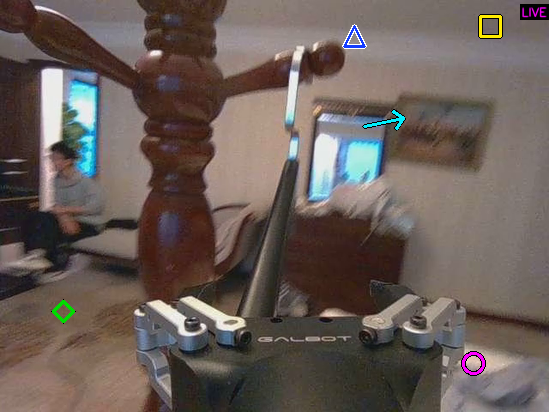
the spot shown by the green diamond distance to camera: 2.52 metres
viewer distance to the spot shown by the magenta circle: 1.22 metres
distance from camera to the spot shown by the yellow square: 2.68 metres
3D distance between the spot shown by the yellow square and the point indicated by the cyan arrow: 0.93 metres
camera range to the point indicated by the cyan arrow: 3.14 metres
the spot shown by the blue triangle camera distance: 3.13 metres
